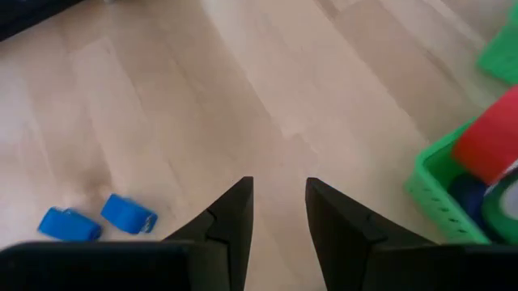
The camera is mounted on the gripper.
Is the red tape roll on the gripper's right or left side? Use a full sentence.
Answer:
Horizontally, the red tape roll is offset from the gripper to the right.
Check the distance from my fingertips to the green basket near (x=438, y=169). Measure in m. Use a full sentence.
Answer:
The separation between the fingertips and the green basket near (x=438, y=169) measures 0.13 meters.
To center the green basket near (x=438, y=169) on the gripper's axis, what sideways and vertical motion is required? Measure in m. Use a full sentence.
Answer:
Aligning the claw with the green basket near (x=438, y=169) in the gripper frame takes 0.11 meters right and 0.02 meters down.
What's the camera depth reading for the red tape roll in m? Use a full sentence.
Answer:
The z-distance from the camera to the red tape roll is 0.13 meters.
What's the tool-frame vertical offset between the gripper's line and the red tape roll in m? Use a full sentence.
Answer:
In the gripper frame, the red tape roll's up/down displacement from the approach line is 0.01 meters up.
